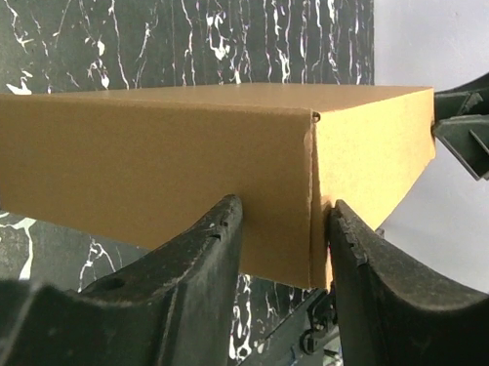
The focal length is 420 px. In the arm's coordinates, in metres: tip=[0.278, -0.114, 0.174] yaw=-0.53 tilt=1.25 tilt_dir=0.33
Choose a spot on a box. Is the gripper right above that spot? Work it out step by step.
Box: pixel (118, 161)
Where the gripper would land: (5, 167)
Offset right in the image ~ -0.011 m (measured parallel to the ground, though from here the point appears right of the landing spot)
Offset up in the image ~ 0.010 m
Image right, in the arm's axes = (cos(yaw), sin(yaw)) = (cos(-0.53), sin(-0.53)) = (0.863, -0.506)
Image up, in the arm's axes = (-sin(yaw), cos(yaw)) = (0.506, 0.863)
Move = offset right * image right + offset up * image up = -0.011 * (0.863, -0.506) + 0.010 * (0.506, 0.863) = (-0.004, 0.014) m
Target = tip + move = (0.278, -0.114) + (-0.004, 0.014) = (0.274, -0.100) m
Distance to move = sqrt((-0.004)**2 + 0.014**2) = 0.015 m
Lined up (within 0.02 m)? 0.015 < 0.02, so yes
